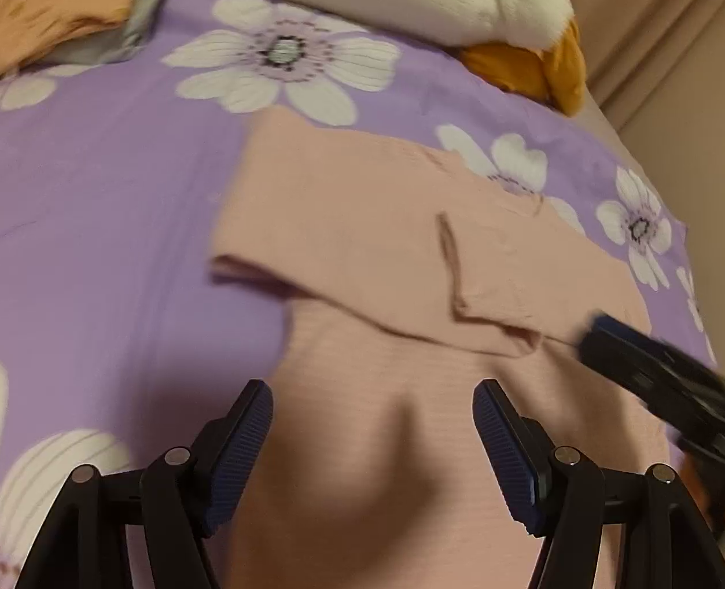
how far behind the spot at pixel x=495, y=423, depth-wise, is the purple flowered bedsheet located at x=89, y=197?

7.4 cm

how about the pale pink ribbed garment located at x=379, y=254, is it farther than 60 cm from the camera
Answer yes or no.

no

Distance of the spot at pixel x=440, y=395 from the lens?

18.6 cm

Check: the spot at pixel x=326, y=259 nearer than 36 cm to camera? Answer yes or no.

yes

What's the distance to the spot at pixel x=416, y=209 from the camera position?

26.8 cm

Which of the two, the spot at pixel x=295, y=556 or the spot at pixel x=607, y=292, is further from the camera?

the spot at pixel x=607, y=292

